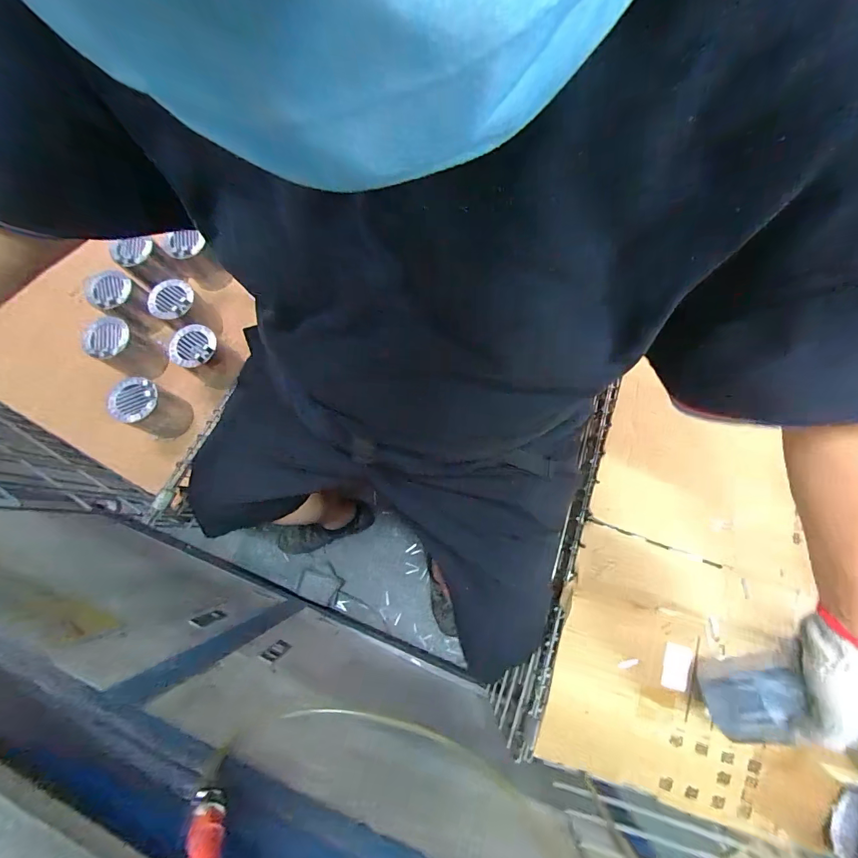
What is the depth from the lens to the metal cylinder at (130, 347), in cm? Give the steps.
Opposite edges: (86, 328), (166, 369)
Physical size across the view ~ 17.7 cm
Size in pixels = sqrt((166 - 86)**2 + (369 - 328)**2) = 90 px
Focal length ~ 390 px
Distance = focal length * physical size / size in pixels = 390 * 17.7 / 90 = 76.7 cm
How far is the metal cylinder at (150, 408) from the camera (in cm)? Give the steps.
Opposite edges: (111, 390), (191, 425)
Physical size across the view ~ 17.1 cm
Size in pixels = sqrt((191 - 111)**2 + (425 - 390)**2) = 87 px
Distance = focal length * physical size / size in pixels = 390 * 17.1 / 87 = 76.7 cm
